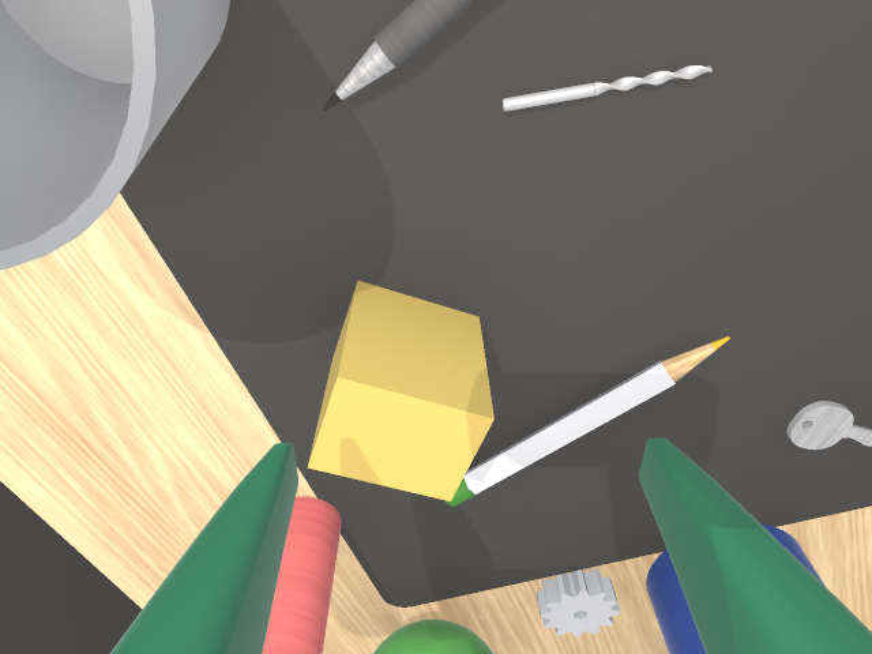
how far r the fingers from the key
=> I'd put it at 175 millimetres.
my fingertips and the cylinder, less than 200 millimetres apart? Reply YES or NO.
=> YES.
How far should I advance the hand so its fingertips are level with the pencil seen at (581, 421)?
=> About 72 millimetres.
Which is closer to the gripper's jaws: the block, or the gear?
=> The block is closer.
